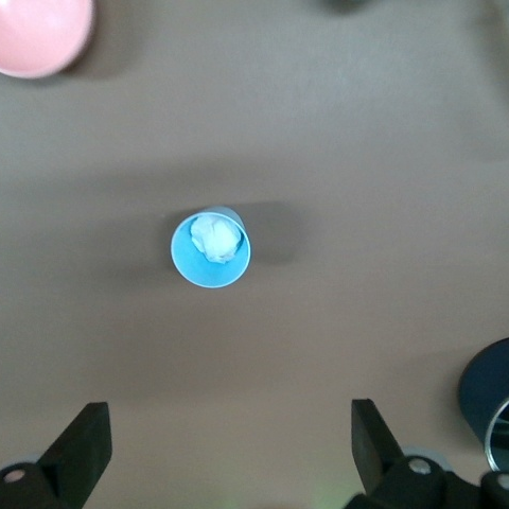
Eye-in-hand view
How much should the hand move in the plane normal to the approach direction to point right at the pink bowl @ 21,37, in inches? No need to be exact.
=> The gripper should go 9 in to the left and 10 in up.
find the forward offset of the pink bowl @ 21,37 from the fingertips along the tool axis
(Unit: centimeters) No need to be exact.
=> The pink bowl @ 21,37 is 27 cm ahead.
